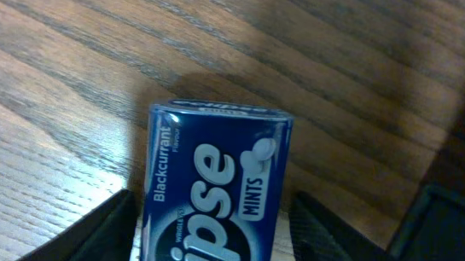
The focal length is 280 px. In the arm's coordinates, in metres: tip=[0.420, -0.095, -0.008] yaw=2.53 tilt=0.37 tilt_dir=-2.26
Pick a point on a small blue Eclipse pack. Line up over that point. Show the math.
Small blue Eclipse pack: pixel (219, 142)
Spot straight below the gripper: (208, 205)
Error right in the image ≈ 0.002 m
Error up in the image ≈ 0.026 m
Image right, in the arm's axes = (cos(yaw), sin(yaw)) = (cos(2.53), sin(2.53)) = (-0.819, 0.574)
Image up, in the arm's axes = (-sin(yaw), cos(yaw)) = (-0.574, -0.819)
Move = error right × image right + error up × image up = 0.002 × (-0.819, 0.574) + 0.026 × (-0.574, -0.819) = (-0.017, -0.020) m
Goal = tip + move = (0.420, -0.095) + (-0.017, -0.020) = (0.403, -0.115) m
Distance to move = √((-0.017)² + (-0.020)²) = 0.026 m
Lined up before the move (within 0.02 m)? 0.026 ≥ 0.02, so no
